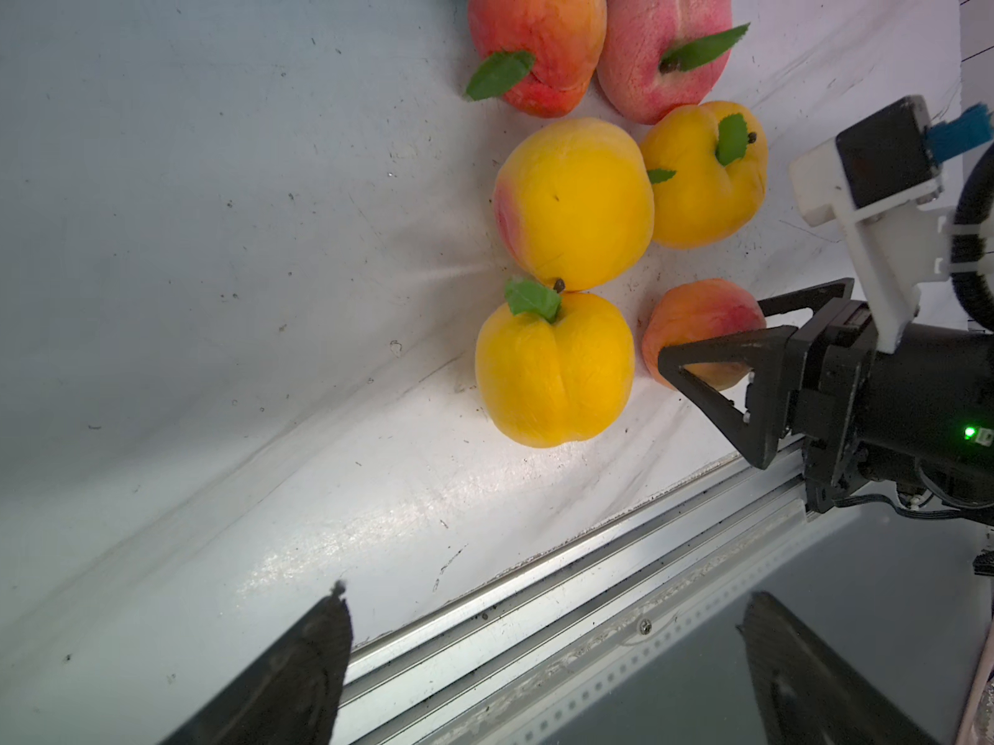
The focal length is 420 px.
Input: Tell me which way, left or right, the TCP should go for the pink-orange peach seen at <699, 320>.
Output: Right
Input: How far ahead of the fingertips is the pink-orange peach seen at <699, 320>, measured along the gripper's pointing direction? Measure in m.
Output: 0.156 m
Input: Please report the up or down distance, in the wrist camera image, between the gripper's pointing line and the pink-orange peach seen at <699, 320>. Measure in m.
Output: 0.008 m up
